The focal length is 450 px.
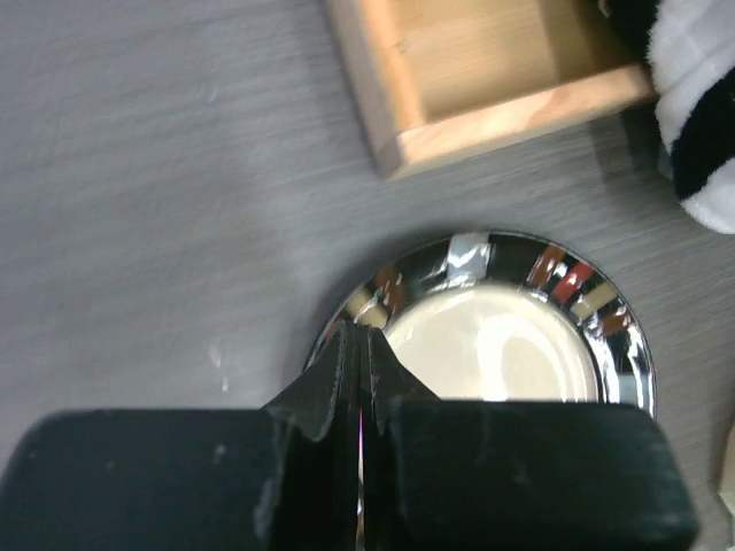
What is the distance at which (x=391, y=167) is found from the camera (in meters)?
0.248

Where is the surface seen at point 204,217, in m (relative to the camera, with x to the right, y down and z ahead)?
(-0.091, -0.034, 0.250)

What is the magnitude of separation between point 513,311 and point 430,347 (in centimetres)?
5.7

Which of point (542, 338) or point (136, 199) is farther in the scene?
point (542, 338)

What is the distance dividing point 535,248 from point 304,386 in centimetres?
20.6

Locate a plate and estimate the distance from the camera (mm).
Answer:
(505, 344), 277 mm

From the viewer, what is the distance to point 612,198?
30.0 cm

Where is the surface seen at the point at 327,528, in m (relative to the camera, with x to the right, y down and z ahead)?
(-0.006, 0.036, 0.064)

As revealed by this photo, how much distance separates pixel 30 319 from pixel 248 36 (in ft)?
0.636

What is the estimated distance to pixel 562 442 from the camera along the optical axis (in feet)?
0.108

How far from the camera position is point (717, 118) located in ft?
0.700

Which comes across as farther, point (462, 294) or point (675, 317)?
point (675, 317)

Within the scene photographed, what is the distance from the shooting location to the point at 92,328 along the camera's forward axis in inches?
9.48

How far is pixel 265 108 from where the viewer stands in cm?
25.5

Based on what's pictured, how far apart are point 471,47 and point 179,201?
0.637ft

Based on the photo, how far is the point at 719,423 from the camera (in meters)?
0.323

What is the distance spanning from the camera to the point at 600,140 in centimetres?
29.6

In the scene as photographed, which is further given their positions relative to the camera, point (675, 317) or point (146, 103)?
point (675, 317)
